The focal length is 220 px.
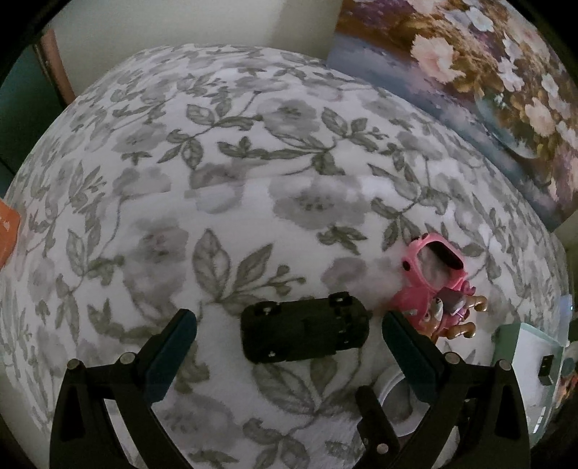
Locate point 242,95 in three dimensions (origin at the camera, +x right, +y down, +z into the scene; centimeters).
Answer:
(-5.4, -18.0, 21.3)

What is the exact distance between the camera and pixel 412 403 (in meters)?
0.123

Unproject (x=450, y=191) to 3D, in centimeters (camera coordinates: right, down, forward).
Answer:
(18.2, -6.3, 19.4)

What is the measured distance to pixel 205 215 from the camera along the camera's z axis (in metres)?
0.155

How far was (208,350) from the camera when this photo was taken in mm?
128

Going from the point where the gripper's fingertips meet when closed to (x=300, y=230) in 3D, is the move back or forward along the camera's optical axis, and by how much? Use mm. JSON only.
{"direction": "forward", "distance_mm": 31}

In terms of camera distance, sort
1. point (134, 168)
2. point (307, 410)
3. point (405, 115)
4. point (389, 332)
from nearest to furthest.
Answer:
1. point (389, 332)
2. point (307, 410)
3. point (134, 168)
4. point (405, 115)

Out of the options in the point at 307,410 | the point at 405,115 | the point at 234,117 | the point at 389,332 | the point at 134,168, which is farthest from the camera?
the point at 405,115

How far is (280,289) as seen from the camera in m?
0.146

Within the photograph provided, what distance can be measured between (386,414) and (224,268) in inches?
6.47

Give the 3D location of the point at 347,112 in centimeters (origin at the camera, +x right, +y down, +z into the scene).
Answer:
(6.9, -15.7, 21.6)

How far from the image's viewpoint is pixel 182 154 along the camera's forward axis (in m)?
0.176

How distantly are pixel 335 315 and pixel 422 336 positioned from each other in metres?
0.053

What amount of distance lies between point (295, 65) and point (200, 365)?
385 millimetres

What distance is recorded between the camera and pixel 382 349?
137mm

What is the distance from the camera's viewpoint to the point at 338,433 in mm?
114

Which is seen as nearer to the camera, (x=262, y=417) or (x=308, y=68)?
(x=262, y=417)

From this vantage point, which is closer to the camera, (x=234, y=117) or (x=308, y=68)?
(x=234, y=117)

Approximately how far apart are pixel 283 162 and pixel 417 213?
129 millimetres

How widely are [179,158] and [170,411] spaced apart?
0.689 ft

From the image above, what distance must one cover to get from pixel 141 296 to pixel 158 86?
0.300m

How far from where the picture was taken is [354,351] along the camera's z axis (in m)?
0.136

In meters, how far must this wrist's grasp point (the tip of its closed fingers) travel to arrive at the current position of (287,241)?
0.048

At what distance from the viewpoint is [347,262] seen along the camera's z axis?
15.7 cm

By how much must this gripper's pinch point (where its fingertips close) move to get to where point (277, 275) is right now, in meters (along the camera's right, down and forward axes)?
(-0.007, -0.016, 0.019)

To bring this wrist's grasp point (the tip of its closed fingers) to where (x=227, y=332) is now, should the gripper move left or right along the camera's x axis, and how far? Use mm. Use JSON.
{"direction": "left", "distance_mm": 39}

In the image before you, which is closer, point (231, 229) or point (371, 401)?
point (371, 401)
